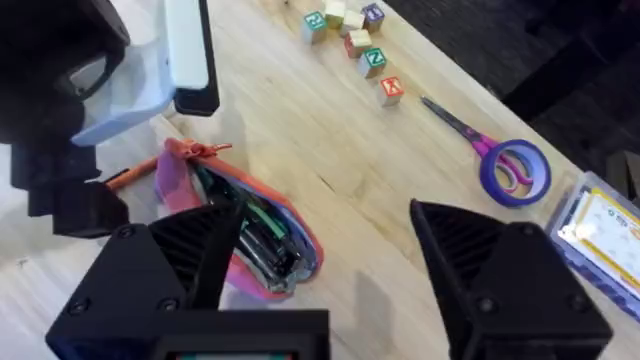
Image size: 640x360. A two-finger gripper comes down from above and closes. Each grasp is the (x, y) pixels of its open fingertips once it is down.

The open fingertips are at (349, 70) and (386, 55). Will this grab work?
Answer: Yes

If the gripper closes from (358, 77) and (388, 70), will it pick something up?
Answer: Yes

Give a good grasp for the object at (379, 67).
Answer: [[349, 68], [389, 61]]

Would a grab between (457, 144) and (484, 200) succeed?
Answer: No

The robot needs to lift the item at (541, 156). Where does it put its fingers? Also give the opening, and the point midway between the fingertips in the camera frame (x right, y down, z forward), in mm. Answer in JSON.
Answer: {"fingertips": [[491, 134], [517, 185]], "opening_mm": 86, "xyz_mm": [271, -23, 552]}

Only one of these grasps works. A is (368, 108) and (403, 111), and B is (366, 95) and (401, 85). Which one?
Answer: B

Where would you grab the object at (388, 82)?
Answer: [[366, 100], [405, 89]]

